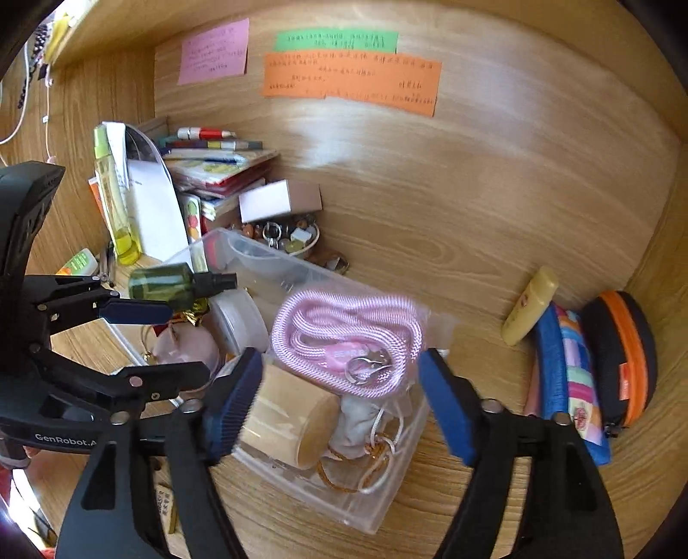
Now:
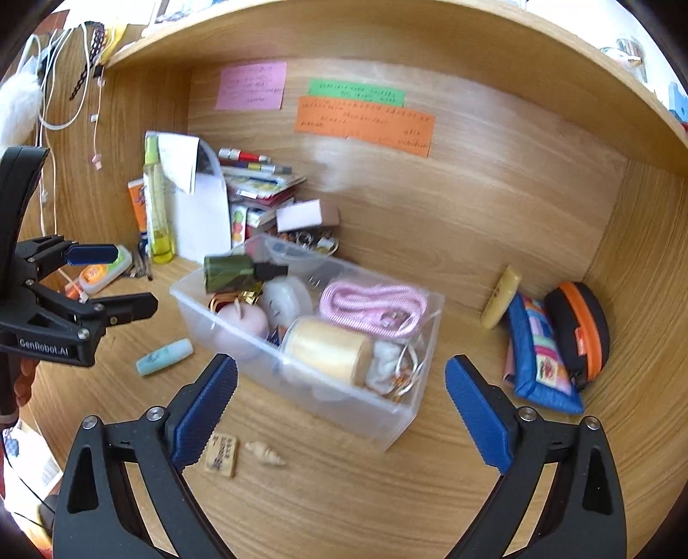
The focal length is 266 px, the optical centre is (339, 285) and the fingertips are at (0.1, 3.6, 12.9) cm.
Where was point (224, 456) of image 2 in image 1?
[162, 513]
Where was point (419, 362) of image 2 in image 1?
[407, 424]
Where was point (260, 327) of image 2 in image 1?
[206, 354]
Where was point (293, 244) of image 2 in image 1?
[254, 240]
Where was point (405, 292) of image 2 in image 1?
[395, 312]
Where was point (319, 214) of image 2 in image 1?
[288, 200]
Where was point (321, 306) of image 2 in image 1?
[273, 336]
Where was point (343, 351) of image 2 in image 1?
[284, 419]
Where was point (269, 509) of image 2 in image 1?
out of view
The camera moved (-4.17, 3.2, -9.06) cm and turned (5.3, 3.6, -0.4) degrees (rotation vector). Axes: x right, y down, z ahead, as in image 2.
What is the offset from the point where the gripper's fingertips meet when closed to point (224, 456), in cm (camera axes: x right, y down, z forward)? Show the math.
In image 1: (162, 513)
Lens distortion: too large to triangulate
Depth ≈ 17.2 cm
Right of the camera ≈ -9.5 cm
Down from the camera ≈ 14.2 cm
Offset = (right, down, depth) - fingertips = (-9.5, 14.2, 17.2) - (0.1, 3.6, 12.9) = (-9.6, 10.6, 4.3) cm
Would the fingertips close on that exact spot? no
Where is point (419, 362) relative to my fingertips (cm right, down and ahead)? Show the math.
In image 1: (407, 424)
Lens distortion: too large to triangulate
Depth ≈ 21.8 cm
Right of the camera ≈ 7.0 cm
Down from the camera ≈ 6.7 cm
Offset = (right, down, depth) - fingertips = (7.0, 6.7, 21.8) - (0.1, 3.6, 12.9) = (6.9, 3.1, 8.9) cm
Would the fingertips close on that exact spot? no
